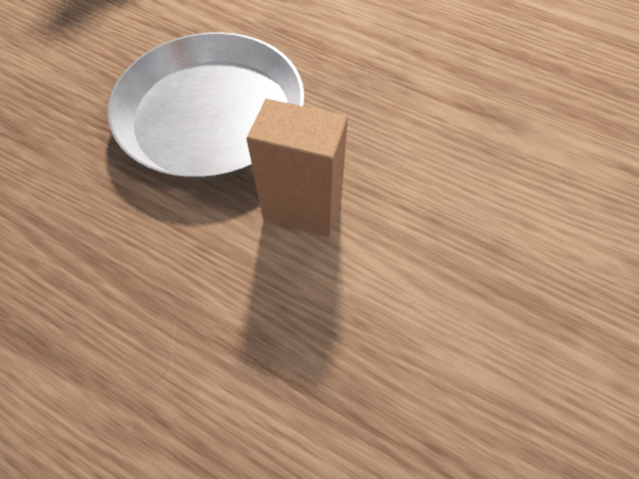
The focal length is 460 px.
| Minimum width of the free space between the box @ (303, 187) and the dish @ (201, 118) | 0.4 inches |
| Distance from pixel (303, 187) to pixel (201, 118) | 5.3 inches |
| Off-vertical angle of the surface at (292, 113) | 90° |
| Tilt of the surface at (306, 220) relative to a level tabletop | 90° |
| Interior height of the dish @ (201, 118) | 0.7 inches |
